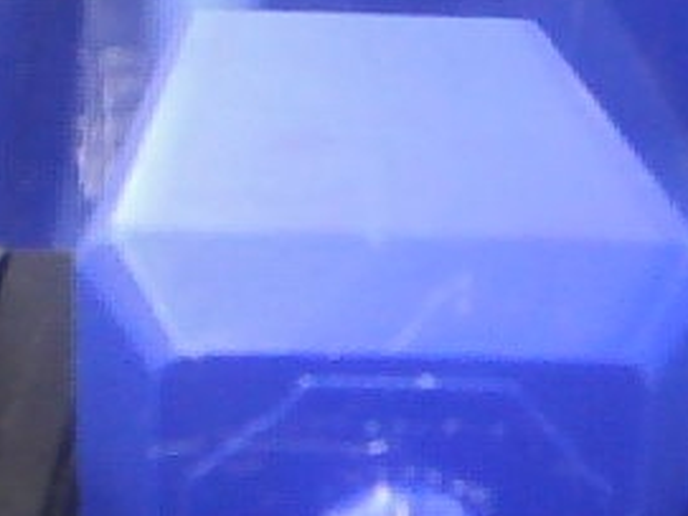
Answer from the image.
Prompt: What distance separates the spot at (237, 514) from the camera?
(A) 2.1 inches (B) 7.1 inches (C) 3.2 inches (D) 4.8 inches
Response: (C) 3.2 inches

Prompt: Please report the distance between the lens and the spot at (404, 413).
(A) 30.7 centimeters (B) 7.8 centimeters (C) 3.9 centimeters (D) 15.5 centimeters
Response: (B) 7.8 centimeters

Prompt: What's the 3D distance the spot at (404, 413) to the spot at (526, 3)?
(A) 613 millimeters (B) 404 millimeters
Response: (A) 613 millimeters

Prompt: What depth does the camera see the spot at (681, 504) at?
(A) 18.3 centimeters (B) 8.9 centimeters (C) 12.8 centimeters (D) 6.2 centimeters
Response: (B) 8.9 centimeters

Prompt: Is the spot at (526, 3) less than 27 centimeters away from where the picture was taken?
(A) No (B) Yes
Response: (A) No

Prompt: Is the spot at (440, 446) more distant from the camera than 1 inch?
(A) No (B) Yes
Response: (B) Yes

